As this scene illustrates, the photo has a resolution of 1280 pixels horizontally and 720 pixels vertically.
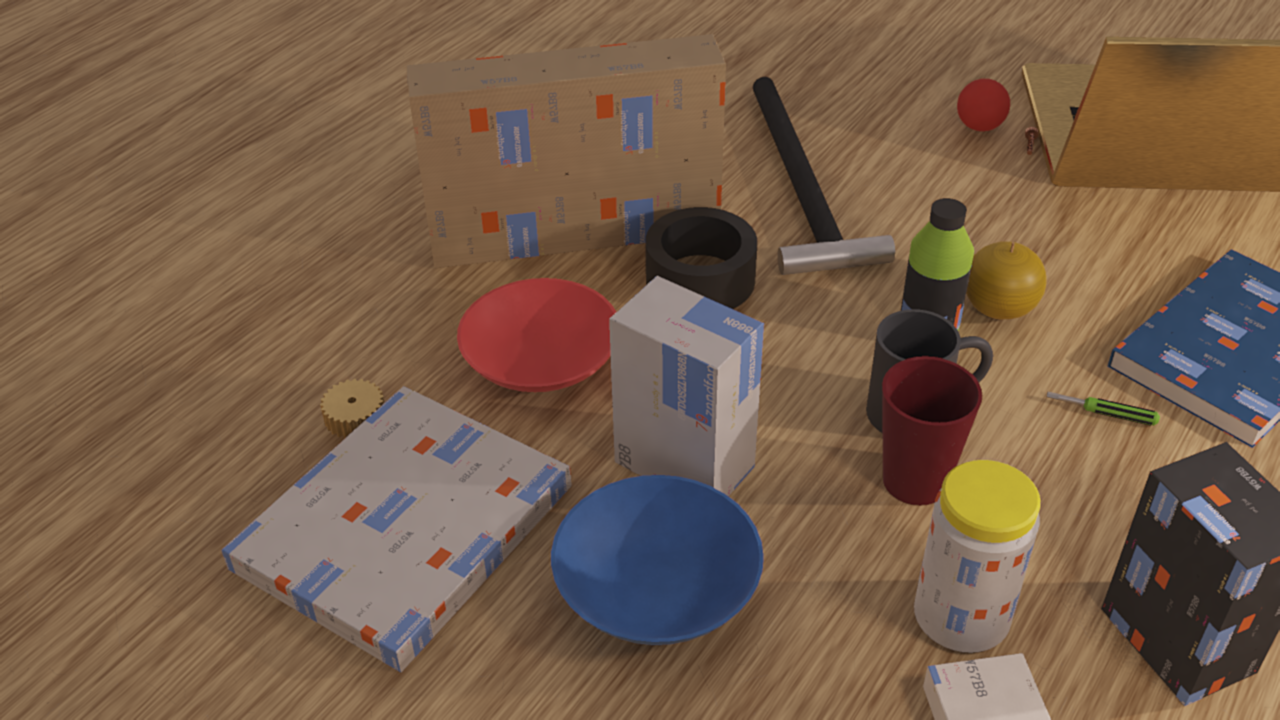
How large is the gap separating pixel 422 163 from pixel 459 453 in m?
0.294

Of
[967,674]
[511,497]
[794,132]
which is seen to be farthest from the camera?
[794,132]

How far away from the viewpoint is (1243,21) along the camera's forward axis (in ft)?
5.464

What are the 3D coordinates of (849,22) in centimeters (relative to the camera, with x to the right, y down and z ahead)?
(25.8, -41.5, 167.7)

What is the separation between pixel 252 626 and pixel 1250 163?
1.047 meters

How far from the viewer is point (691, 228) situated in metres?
1.321

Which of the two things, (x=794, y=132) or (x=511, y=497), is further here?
(x=794, y=132)

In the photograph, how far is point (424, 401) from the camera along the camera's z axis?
3.814ft

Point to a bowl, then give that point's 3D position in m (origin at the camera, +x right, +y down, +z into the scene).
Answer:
(537, 334), at (-0.094, -0.023, 1.255)

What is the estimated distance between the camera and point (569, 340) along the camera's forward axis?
4.097ft

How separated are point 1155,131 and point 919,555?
0.544 metres

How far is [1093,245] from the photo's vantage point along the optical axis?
1347mm

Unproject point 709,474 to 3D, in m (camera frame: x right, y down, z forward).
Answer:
(0.055, 0.090, 1.070)

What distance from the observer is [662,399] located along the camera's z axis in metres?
1.051

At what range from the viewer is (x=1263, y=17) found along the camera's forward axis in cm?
167.2

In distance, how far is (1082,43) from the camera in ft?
5.356

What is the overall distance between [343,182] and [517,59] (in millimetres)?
296

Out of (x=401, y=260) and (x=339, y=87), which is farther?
(x=339, y=87)
